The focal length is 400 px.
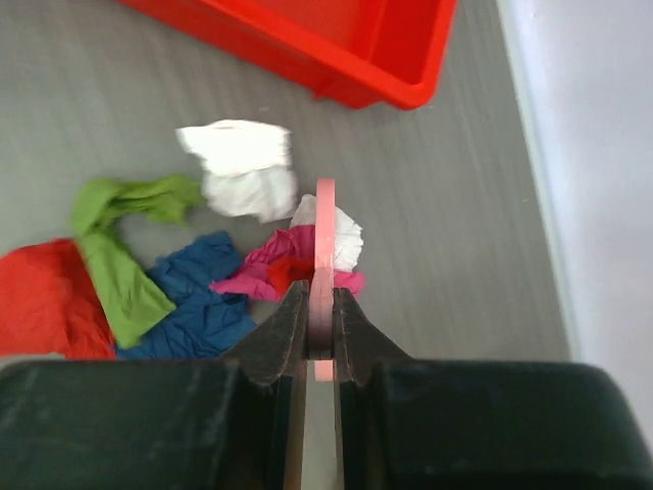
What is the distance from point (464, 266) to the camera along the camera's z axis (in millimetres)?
377

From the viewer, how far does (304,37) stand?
0.222 m

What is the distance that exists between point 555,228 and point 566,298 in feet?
0.271

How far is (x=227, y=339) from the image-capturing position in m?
0.265

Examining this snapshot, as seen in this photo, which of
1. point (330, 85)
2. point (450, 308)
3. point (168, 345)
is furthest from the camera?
point (450, 308)

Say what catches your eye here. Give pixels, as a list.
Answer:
- magenta scrap [264,264]

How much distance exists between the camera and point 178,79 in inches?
10.49

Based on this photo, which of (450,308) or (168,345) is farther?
(450,308)

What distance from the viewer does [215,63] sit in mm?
276

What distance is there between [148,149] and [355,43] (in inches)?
7.06

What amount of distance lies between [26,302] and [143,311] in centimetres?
6.0

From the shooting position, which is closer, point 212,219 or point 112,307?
point 112,307

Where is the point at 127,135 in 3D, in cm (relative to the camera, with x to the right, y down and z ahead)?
(-12.9, -7.0, 25.5)

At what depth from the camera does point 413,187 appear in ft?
1.147

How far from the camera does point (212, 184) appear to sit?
0.276 metres

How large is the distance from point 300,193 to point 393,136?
99 millimetres

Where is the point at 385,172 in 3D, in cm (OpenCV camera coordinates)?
(4.8, -6.1, 33.7)

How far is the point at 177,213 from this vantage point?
25.5cm
